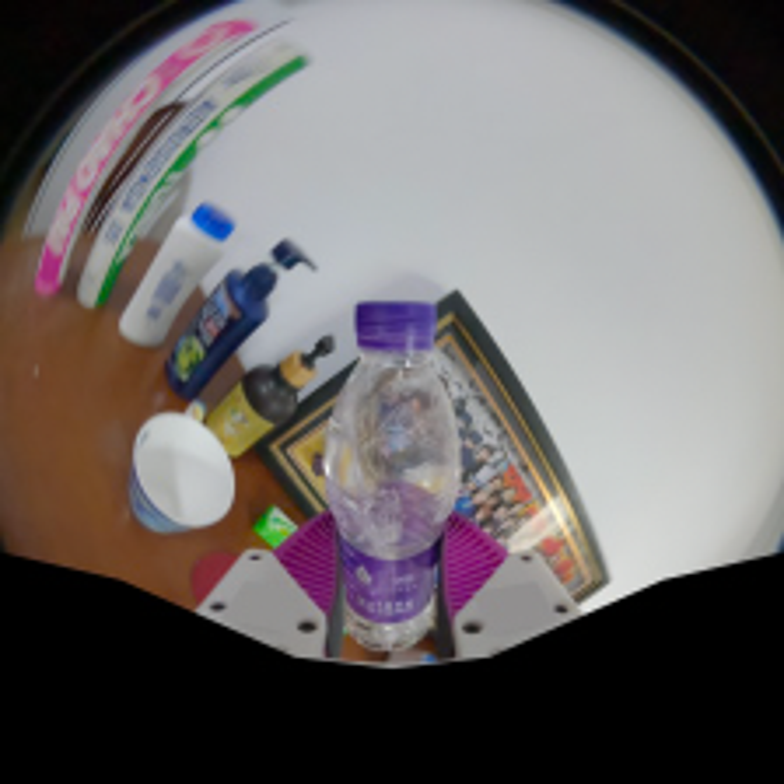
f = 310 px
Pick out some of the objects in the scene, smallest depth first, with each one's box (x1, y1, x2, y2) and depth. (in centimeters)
- white paper cup: [130, 413, 234, 532], 22.7 cm
- white bottle: [119, 203, 234, 346], 24.5 cm
- dark blue pump bottle: [164, 242, 315, 399], 27.5 cm
- small green box: [252, 508, 298, 550], 32.4 cm
- framed picture: [256, 290, 606, 602], 39.2 cm

